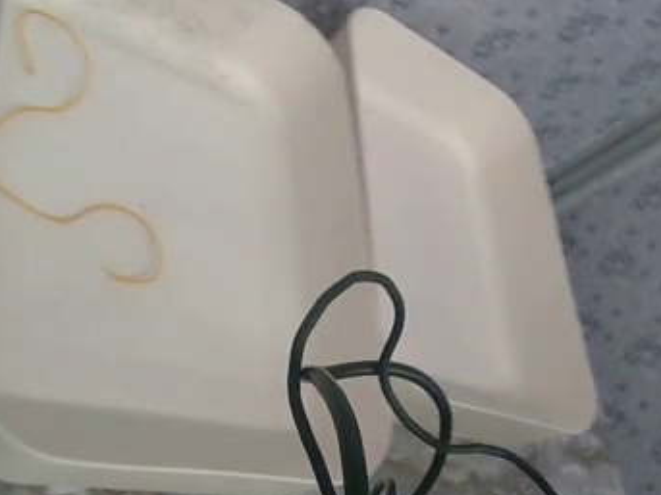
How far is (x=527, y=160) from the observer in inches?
30.17

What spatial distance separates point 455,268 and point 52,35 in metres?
0.398

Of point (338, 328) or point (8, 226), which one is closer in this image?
point (8, 226)

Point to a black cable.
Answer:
(361, 364)

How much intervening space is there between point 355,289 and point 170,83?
0.694ft

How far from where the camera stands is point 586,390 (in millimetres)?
634

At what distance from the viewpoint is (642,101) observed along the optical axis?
2.872 feet

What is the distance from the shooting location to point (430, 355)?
0.634m

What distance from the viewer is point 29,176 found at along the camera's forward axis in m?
0.456

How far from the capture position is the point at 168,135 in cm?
54.8

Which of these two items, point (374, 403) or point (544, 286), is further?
point (544, 286)

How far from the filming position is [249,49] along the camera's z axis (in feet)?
1.994

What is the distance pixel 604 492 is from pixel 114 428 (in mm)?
514

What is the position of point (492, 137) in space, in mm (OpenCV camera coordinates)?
(169, -113, 796)

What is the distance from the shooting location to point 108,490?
1.328ft

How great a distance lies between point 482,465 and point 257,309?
0.244 m

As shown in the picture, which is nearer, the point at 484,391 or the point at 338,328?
the point at 338,328

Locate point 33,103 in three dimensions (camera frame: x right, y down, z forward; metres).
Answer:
(-0.185, -0.090, 0.482)
